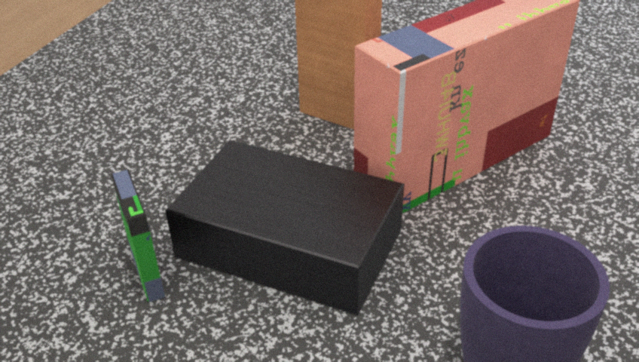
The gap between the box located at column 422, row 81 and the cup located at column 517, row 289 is 7.6 centimeters.
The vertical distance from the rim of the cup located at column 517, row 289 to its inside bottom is 5.2 centimeters.
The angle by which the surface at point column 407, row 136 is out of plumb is 0 degrees.
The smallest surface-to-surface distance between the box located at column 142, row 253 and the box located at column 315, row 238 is 1.1 centimeters.
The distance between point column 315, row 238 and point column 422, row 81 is 8.6 centimeters.
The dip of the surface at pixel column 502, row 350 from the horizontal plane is 86 degrees.
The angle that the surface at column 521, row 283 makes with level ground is 84 degrees.
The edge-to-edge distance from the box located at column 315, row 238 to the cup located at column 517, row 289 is 4.4 centimeters.
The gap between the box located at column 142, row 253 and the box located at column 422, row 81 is 11.2 centimeters.
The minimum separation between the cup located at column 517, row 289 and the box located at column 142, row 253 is 12.9 centimeters.
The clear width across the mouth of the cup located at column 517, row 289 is 4.4 centimeters.
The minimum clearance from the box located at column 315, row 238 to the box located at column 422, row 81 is 0.6 centimeters.
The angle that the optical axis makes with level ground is 39 degrees.
